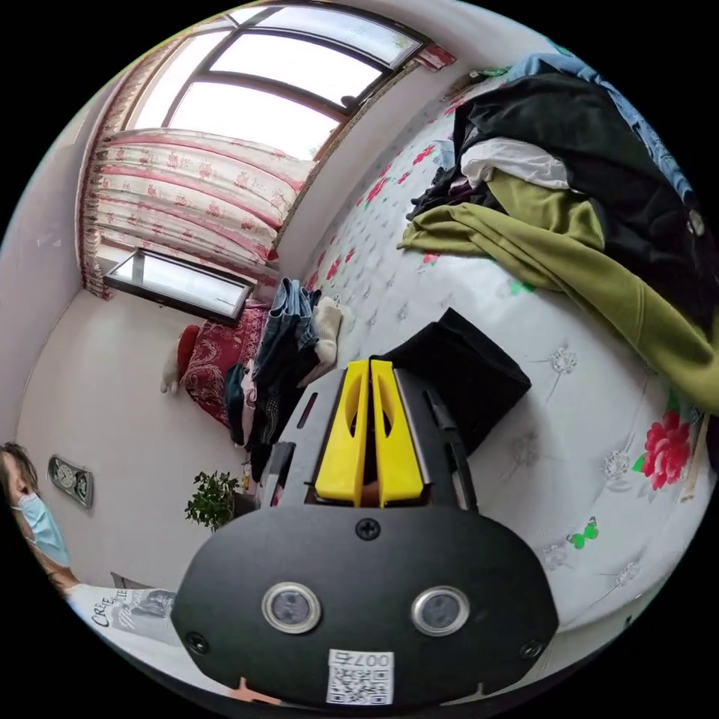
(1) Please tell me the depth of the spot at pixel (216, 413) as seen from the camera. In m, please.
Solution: 1.40 m
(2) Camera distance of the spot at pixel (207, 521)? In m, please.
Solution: 0.78 m
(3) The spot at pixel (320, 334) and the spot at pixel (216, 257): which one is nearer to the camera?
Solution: the spot at pixel (320, 334)
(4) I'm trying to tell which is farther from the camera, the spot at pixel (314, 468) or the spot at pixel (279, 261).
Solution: the spot at pixel (279, 261)
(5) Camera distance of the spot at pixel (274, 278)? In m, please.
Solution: 1.53 m
